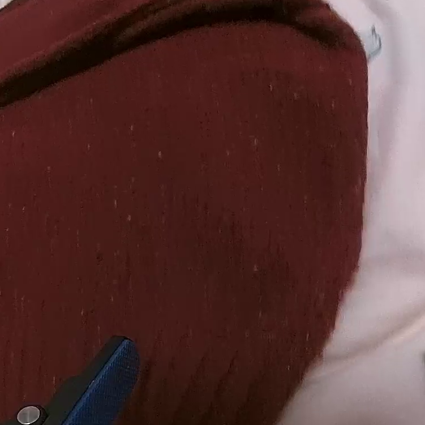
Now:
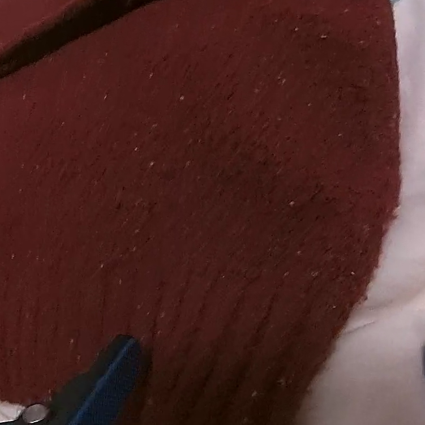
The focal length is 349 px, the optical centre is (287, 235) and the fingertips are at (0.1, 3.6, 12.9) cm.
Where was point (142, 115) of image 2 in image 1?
[123, 167]
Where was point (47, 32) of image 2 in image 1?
[38, 69]
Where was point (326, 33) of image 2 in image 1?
[299, 93]
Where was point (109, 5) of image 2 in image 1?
[97, 49]
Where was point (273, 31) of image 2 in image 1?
[249, 88]
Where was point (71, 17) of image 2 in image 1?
[60, 58]
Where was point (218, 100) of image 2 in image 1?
[194, 158]
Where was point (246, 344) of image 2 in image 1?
[210, 396]
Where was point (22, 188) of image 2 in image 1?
[10, 228]
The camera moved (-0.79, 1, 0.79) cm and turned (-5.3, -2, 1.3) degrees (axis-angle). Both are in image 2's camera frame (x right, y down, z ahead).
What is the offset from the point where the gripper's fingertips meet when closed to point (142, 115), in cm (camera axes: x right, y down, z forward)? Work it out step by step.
In image 1: (123, 167)
Lens distortion: too large to triangulate
Depth by eye ≈ 14.0 cm
Right of the camera ≈ -6.5 cm
Down from the camera ≈ -5.4 cm
From the fingertips = (right, down, depth) − fingertips = (-6.5, -5.4, 14.0) − (0.1, 3.6, 12.9) = (-6.6, -9.0, 1.1) cm
Between the fingers? no
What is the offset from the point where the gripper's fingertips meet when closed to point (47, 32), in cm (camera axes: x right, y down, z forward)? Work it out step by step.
In image 1: (38, 69)
Lens distortion: too large to triangulate
Depth by eye ≈ 16.5 cm
Right of the camera ≈ -16.4 cm
Down from the camera ≈ -13.9 cm
From the fingertips = (right, down, depth) − fingertips = (-16.4, -13.9, 16.5) − (0.1, 3.6, 12.9) = (-16.5, -17.5, 3.6) cm
Between the fingers? no
